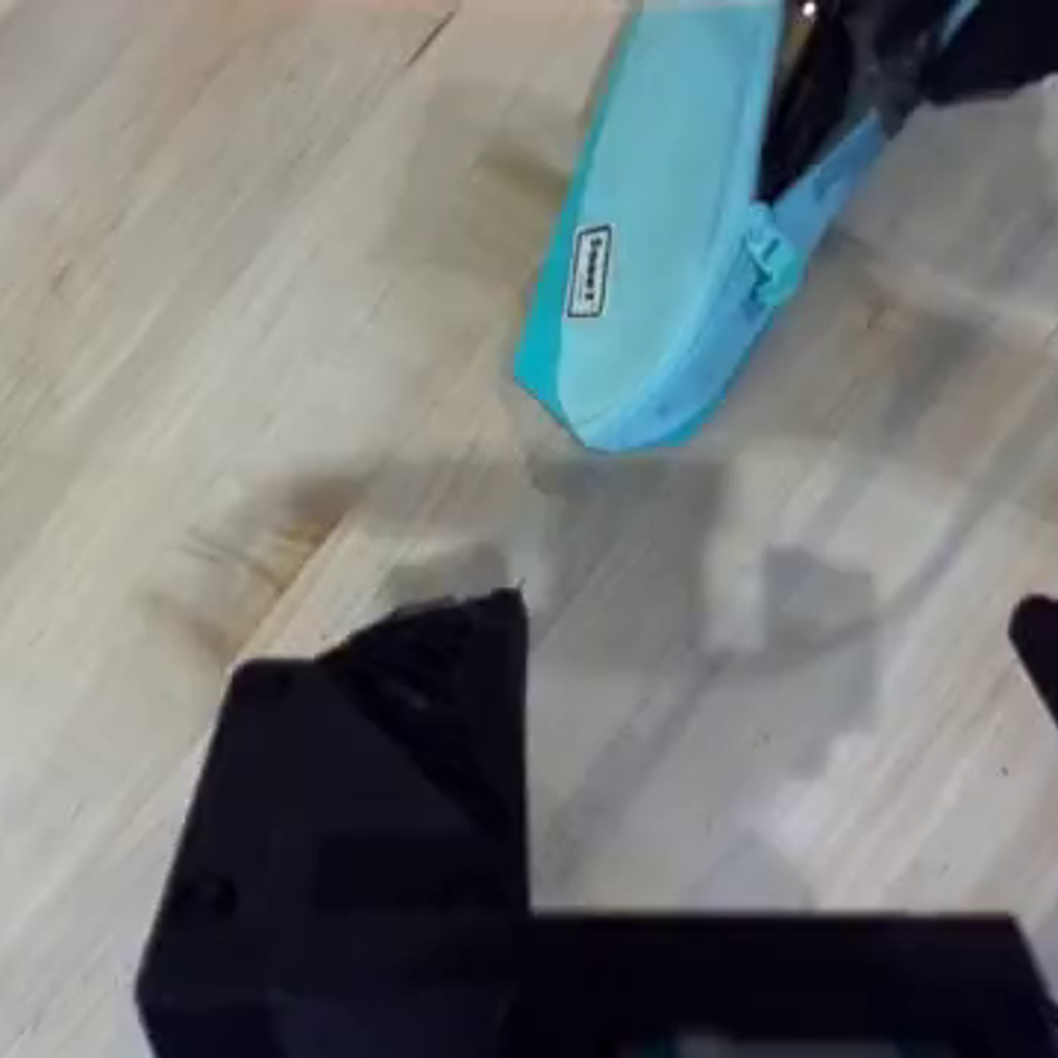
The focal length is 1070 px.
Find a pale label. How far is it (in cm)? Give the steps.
Position in the image: (601, 265)
Endpoints: (583, 315), (596, 225)
Size in pixels = √((596 − 583)² + (315 − 225)²) = 91 px
Real size ≈ 3.3 cm
Distance from the camera = focal length × real size ÷ size in pixels = 1070 × 3.3 ÷ 91 = 38.8 cm
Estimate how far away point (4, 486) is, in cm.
41.8
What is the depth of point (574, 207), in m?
0.399
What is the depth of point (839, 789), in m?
0.427
